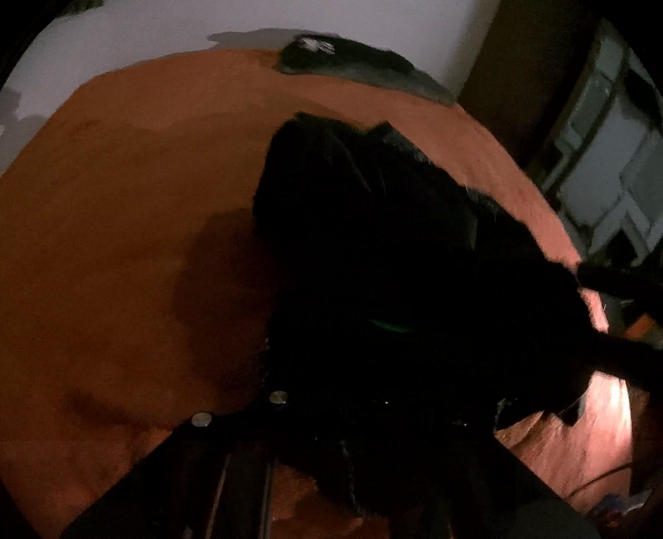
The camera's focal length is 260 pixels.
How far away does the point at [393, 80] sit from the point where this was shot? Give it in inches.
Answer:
20.9in
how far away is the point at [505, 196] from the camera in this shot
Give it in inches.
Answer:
13.7in
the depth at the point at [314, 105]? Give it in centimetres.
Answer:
35.0cm
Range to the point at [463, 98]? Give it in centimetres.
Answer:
101.1cm
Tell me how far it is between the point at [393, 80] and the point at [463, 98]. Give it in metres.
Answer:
0.878m
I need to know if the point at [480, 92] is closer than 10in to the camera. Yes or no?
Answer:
no
